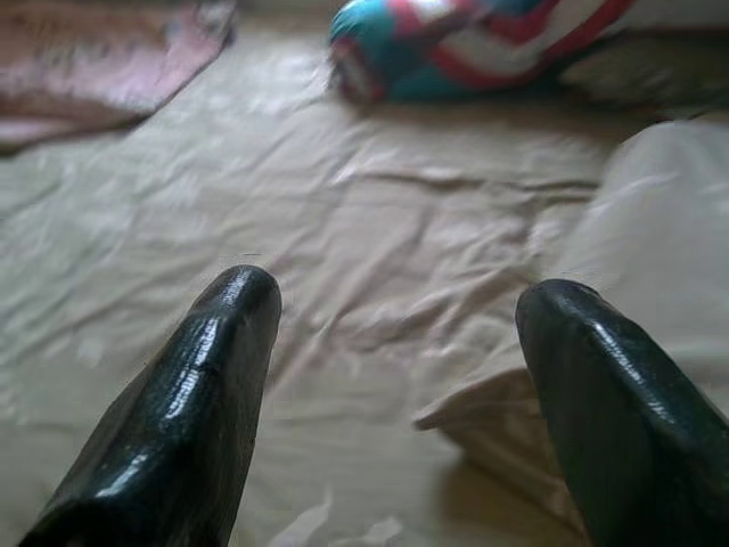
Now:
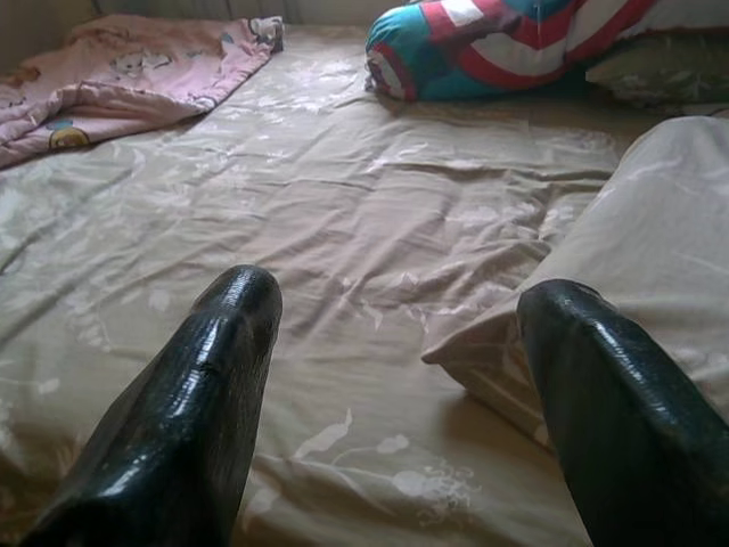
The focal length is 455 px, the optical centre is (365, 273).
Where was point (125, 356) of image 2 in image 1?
[47, 428]
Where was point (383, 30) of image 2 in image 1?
[346, 22]
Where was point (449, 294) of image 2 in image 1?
[435, 331]
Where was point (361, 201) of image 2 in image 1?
[329, 218]
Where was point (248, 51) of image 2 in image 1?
[196, 44]
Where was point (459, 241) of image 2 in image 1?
[441, 264]
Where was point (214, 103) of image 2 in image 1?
[158, 103]
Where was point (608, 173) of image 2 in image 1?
[594, 183]
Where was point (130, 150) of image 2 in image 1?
[57, 162]
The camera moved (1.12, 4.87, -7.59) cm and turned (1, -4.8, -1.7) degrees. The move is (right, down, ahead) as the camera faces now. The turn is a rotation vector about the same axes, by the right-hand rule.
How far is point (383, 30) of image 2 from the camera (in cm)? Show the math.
Same point in image 1: (346, 22)
Lens distortion: small
With the camera's turn undone = (346, 22) rotated by (-1, 4.8, 1.7) degrees = (391, 32)
Parallax in x = 391 - 383 = 8 px, too small to triangulate
Depth: about 93.5 cm
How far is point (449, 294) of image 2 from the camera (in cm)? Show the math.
Same point in image 1: (435, 331)
Lens distortion: small
With the camera's turn undone = (435, 331) rotated by (-1, 4.8, 1.7) degrees = (473, 343)
Parallax in y = 343 - 294 = 49 px
Pixels from centre = 343 - 273 = 70 px
Depth = (focal length * move down - pixels from centre * move ahead) / parallax = (455 * 4.87 - 70 * (-7.59)) / 49 = (2215.85 - (-531.3)) / 49 = 2747.15 / 49 = 56.1 cm
